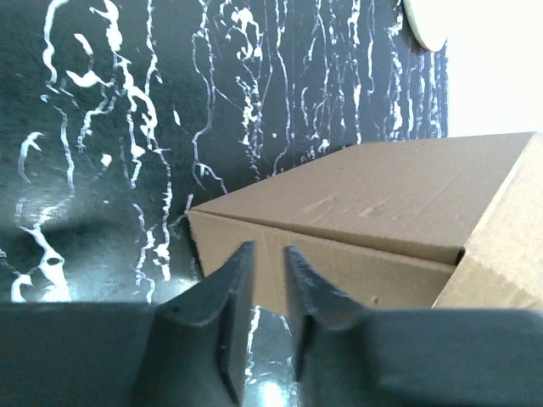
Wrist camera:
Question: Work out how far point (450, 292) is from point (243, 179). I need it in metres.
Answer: 0.192 m

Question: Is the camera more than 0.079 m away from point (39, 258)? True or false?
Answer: true

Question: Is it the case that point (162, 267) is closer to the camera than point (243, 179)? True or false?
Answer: true

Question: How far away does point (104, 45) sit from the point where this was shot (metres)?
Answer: 0.199 m

